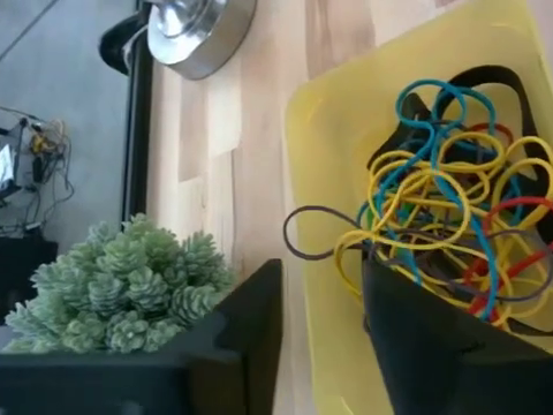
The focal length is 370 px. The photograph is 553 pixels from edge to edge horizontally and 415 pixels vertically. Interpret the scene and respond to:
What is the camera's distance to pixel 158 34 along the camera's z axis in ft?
1.267

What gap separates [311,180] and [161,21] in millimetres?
269

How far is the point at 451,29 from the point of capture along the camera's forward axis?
0.175m

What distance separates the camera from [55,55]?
9.841ft

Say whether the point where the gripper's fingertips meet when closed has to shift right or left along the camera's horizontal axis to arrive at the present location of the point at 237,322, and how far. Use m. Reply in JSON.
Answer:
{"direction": "left", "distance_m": 0.021}

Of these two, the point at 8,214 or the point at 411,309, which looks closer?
the point at 411,309

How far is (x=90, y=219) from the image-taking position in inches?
86.74

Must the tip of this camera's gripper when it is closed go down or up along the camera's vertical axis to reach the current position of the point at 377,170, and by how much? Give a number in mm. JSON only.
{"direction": "up", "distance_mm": 41}

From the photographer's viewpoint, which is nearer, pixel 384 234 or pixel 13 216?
pixel 384 234

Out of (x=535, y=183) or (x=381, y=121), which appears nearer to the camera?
(x=535, y=183)

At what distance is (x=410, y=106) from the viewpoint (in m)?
0.216

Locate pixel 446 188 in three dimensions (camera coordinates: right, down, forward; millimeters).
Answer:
(78, -9, 169)

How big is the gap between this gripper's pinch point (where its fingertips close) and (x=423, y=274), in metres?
0.082

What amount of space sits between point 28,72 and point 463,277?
4.040 meters

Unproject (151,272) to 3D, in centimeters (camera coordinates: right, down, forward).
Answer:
(-6.7, 3.5, 20.2)

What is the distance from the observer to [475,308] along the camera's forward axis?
0.153 metres

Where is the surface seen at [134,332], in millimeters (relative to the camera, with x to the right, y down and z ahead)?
(-71, 62, 188)

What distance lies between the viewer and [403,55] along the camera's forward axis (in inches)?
7.59

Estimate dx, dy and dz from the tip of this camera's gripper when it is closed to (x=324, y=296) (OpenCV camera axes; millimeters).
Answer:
(11, 27, 85)

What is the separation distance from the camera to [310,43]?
30.7cm

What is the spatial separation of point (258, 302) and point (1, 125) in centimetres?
389.4

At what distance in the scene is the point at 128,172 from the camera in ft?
1.345

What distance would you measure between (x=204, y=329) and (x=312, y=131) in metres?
0.177

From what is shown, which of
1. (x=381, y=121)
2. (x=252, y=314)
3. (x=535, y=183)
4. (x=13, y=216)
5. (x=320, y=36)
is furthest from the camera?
(x=13, y=216)

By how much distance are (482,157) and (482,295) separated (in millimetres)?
72

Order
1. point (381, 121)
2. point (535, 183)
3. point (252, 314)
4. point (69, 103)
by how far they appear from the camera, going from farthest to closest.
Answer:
point (69, 103) → point (381, 121) → point (535, 183) → point (252, 314)

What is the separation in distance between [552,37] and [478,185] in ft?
0.331
